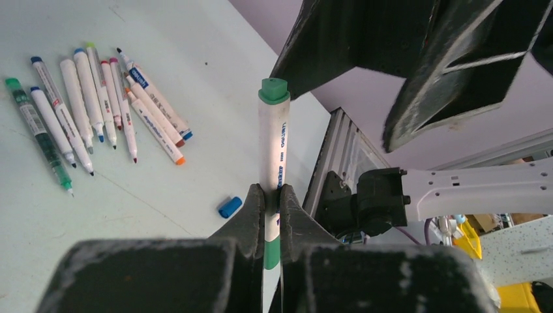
<question>Measure the surface at (185, 220) to the pen near (272, 143), straight line. Give it in centimetres.</question>
<answer>About 25.0 centimeters.</answer>
<question>Pick the farther one: the uncapped pens near (91, 98) or the pen near (272, 143).</question>
<answer>The uncapped pens.</answer>
<question>Distance of the surface at (156, 204) from the lens? Give it in centimetres.</question>
<answer>About 31.2 centimeters.</answer>
<question>What's the z-distance of the surface at (334, 149) from the camera? Give it in centimetres.</question>
<answer>About 61.2 centimeters.</answer>
<question>What distance is the surface at (185, 220) from the camera at? Give it in centimetres.</question>
<answer>About 32.7 centimeters.</answer>
<question>What is the distance between the camera and the surface at (161, 203)? Give it in centimetres.</question>
<answer>About 31.6 centimeters.</answer>
<question>Would you say the surface at (350, 193) is behind the surface at (153, 128), depth-wise, from the camera's view? Return a boolean.</question>
<answer>True</answer>
<question>What distance is the surface at (306, 180) from the camera at? Give it in centimetres.</question>
<answer>About 51.2 centimeters.</answer>
